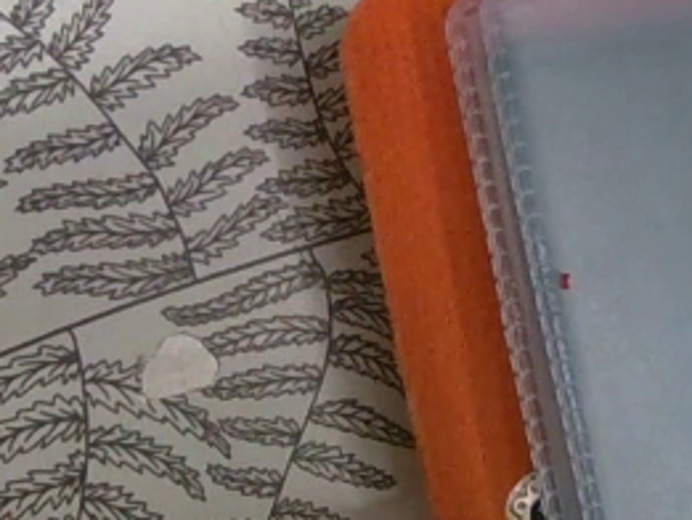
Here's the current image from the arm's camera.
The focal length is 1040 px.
Measured from the camera, pixel (391, 152) is 9.6 centimetres away.
From the look of it, pixel (263, 59) is 10.5 centimetres from the camera.
Pixel (428, 128) is at a depth of 9.5 centimetres.
From the look of it, pixel (14, 218) is 9.6 centimetres from the camera.
